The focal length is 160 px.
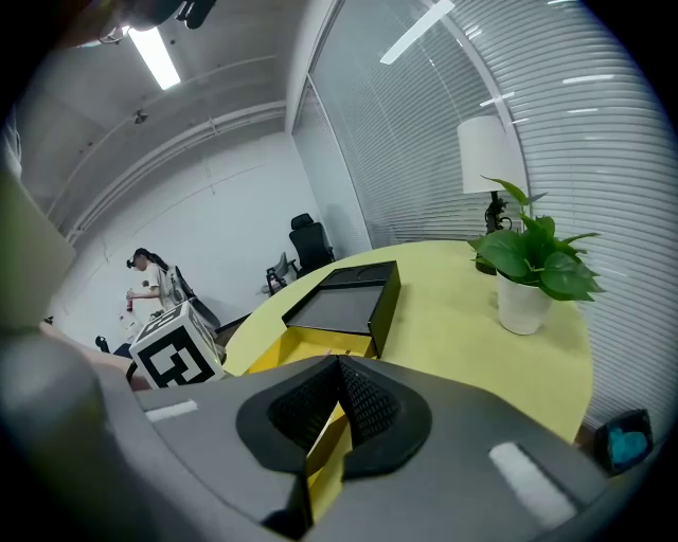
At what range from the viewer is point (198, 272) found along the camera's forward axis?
2.02 metres

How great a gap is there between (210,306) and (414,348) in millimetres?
2946

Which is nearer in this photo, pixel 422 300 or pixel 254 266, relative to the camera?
pixel 422 300

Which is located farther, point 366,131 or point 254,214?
point 254,214

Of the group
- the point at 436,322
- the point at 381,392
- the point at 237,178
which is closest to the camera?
the point at 381,392

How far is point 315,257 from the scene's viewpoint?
233.5cm

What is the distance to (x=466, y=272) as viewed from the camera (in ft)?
1.23

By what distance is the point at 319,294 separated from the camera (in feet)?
1.35

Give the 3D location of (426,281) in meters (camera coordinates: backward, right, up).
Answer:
(-0.418, 0.247, -0.023)

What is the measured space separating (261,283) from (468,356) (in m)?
2.59

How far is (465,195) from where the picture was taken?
52.3 cm

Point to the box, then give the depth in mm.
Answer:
[344, 302], 342 mm

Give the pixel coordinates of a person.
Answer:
(154, 278)

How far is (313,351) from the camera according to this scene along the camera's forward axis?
30.2 centimetres

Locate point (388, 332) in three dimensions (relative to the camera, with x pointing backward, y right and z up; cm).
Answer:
(-29.2, 9.5, -11.6)

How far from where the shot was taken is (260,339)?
41.6 cm

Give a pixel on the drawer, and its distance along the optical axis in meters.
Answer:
(281, 350), 0.303 meters

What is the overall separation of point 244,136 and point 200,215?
4.536 feet

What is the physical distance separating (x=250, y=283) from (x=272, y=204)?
1.24 m

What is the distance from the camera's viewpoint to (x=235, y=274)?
2.21 metres
